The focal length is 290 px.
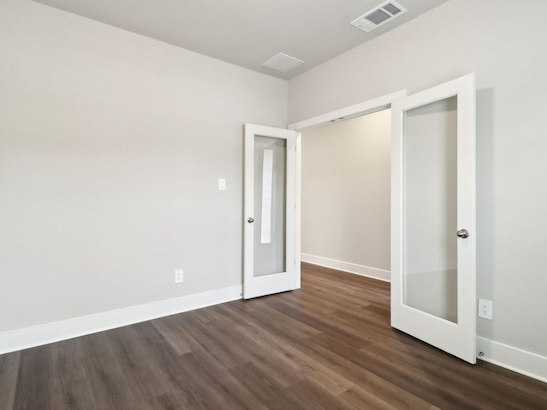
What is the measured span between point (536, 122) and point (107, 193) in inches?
135

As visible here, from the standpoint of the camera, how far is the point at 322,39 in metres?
2.93

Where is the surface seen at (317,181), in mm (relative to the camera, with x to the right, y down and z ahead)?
(826, -437, 5463)

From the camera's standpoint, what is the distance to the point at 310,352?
2275mm

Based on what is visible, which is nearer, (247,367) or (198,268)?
(247,367)

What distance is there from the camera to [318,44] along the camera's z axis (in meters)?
3.04

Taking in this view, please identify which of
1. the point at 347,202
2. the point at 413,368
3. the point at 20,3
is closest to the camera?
the point at 413,368

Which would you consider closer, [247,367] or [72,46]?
[247,367]

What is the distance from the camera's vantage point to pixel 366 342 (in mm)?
2420

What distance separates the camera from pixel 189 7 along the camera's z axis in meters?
2.48

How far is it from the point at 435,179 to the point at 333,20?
5.43ft

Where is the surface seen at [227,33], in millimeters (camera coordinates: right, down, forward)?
(-441, -1654, 2859)

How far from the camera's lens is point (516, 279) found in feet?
6.60

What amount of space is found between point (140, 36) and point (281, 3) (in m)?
1.47

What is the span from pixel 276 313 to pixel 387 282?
1.94 meters

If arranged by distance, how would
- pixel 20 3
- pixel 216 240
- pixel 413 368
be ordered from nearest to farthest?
pixel 413 368
pixel 20 3
pixel 216 240

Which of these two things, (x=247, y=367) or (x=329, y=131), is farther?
(x=329, y=131)

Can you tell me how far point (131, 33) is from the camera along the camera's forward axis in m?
2.88

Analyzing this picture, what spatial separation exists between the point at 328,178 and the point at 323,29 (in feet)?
9.18

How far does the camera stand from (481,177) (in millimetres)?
2177

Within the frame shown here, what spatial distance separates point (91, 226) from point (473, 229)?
3.12 meters

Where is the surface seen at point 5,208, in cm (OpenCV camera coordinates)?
(-209, 3, 235)

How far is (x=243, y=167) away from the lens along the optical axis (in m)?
3.61
